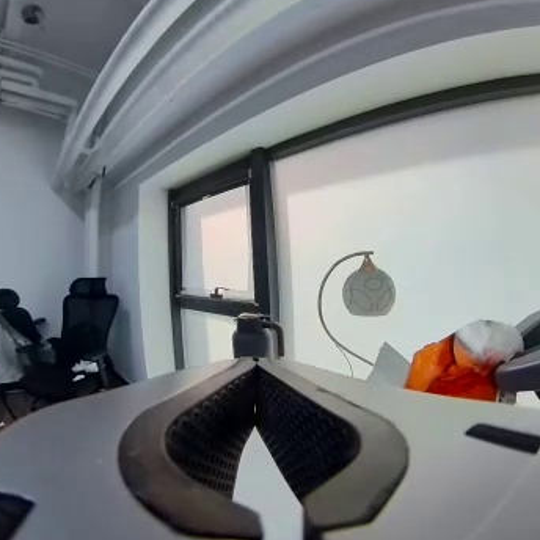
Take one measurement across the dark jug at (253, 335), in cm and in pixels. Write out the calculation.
Real size ~ 16.4 cm
Edges: (233, 335), (283, 335)
Size in pixels = 283 - 233 = 50 px
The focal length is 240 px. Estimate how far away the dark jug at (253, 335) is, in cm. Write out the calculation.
Distance from the camera = focal length * real size / size in pixels = 240 * 16.4 / 50 = 78.7 cm
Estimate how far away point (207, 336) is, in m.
1.67
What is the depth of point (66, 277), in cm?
204.8
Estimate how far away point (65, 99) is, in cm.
169.7
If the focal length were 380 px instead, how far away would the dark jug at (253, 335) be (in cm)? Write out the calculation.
Distance from the camera = focal length * real size / size in pixels = 380 * 16.4 / 50 = 124.6 cm
